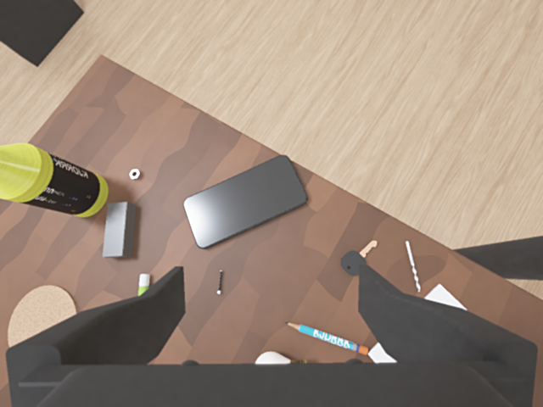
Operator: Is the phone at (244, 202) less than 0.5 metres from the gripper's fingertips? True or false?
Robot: True.
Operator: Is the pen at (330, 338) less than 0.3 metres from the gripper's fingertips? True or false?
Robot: True.
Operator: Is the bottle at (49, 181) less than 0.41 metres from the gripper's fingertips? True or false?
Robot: True.
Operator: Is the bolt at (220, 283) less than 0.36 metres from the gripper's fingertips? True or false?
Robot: True.
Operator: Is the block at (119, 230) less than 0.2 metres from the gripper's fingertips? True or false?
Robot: False.
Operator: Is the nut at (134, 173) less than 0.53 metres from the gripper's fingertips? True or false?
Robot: True.
